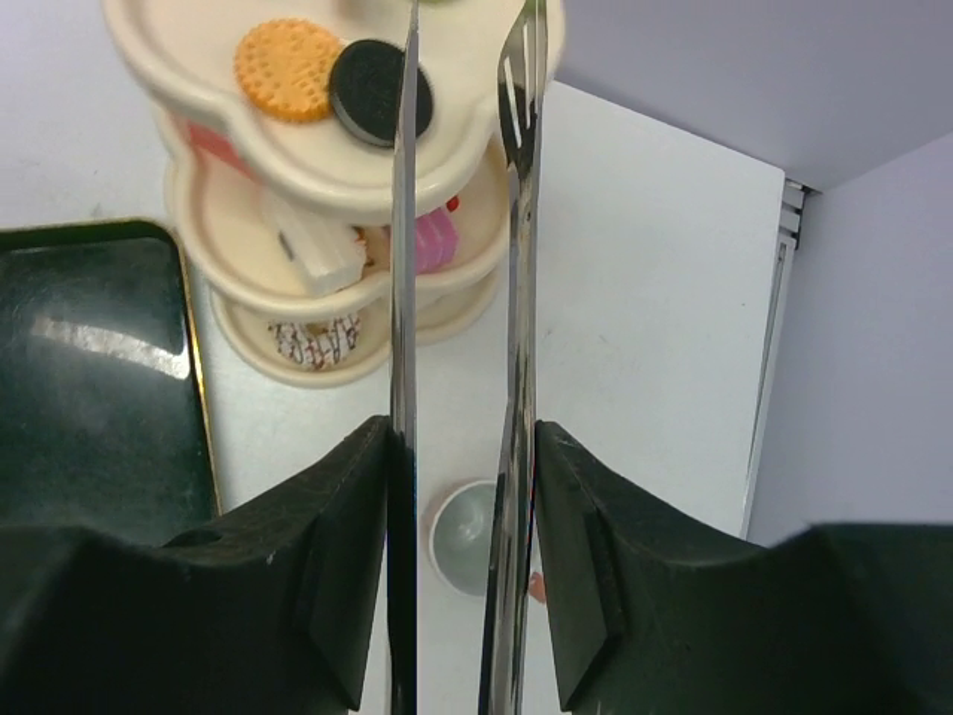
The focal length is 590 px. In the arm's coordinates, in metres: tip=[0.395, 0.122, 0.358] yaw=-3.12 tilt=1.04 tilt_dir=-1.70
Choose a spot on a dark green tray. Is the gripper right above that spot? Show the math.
Dark green tray: at (104, 425)
Where the gripper would land: (362, 440)
Gap right in the picture ≈ -0.193 m
Gap up in the picture ≈ 0.009 m
Picture right, in the arm's axes = (cos(yaw), sin(yaw)) = (cos(-3.12), sin(-3.12)) = (-1.000, -0.022)
Picture up, in the arm's axes = (-sin(yaw), cos(yaw)) = (0.022, -1.000)
Move = gap right × picture right + gap up × picture up = -0.193 × (-1.000, -0.022) + 0.009 × (0.022, -1.000) = (0.193, -0.005) m
New position = tip + move = (0.395, 0.122) + (0.193, -0.005) = (0.588, 0.117) m
Length of the move = √(0.193² + (-0.005)²) = 0.193 m
Lined up (within 0.02 m)? 0.193 ≥ 0.02, so no
